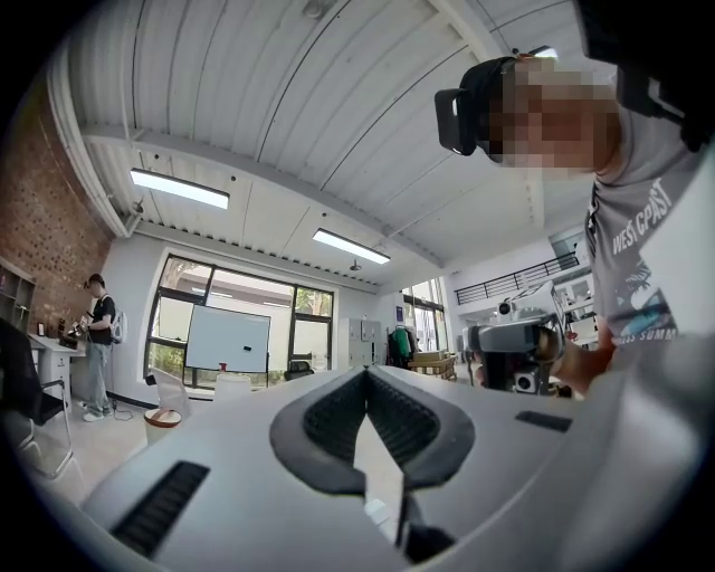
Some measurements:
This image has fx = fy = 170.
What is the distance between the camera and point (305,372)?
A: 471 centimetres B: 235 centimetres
B: 235 centimetres

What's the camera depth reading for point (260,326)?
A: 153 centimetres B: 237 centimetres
B: 237 centimetres

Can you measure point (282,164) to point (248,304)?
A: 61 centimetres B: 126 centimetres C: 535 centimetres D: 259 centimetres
D: 259 centimetres

